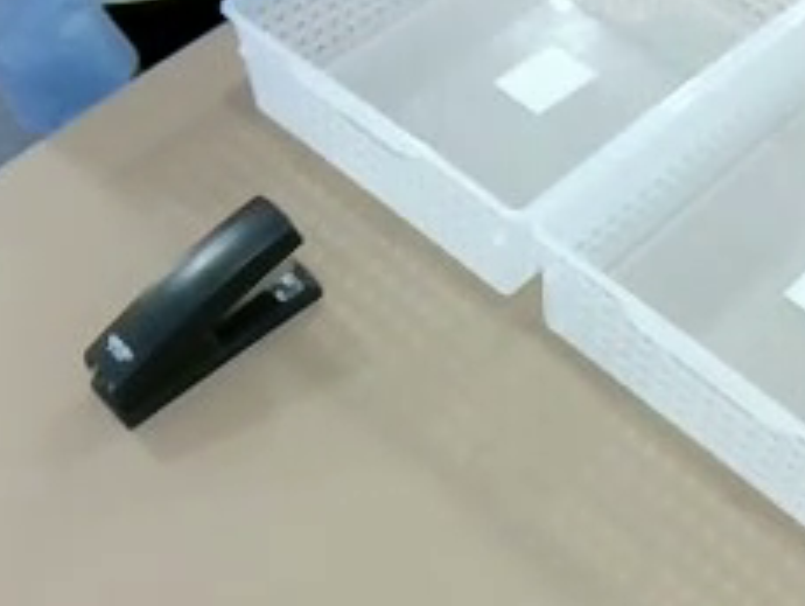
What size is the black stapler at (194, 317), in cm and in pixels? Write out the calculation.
True span ≈ 11.7 cm
Endpoints: (95, 392), (300, 238)
Apparent span = √((300 - 95)² + (392 - 238)²) = 256 px
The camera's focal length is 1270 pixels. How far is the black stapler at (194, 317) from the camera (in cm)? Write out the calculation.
Depth = focal length · true span / apparent span = 1270 · 11.7 / 256 = 58.0 cm
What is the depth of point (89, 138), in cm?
67.1
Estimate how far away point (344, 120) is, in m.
0.611
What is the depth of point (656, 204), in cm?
64.2
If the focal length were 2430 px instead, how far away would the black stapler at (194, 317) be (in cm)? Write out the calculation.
Depth = focal length · true span / apparent span = 2430 · 11.7 / 256 = 111.1 cm
